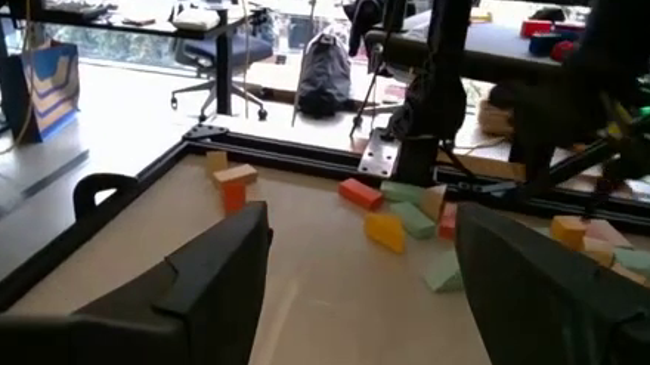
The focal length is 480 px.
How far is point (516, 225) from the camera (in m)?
0.089
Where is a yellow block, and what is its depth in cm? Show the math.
Location: (384, 232)
Edge pixels: (365, 231), (405, 235)
Size in the image = sqrt((405 - 365)**2 + (235 - 231)**2) = 40 px
Real size ~ 5.1 cm
Depth = focal length * real size / size in the image = 480 * 5.1 / 40 = 61.2 cm
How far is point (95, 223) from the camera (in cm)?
57.7
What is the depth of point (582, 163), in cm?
62.7
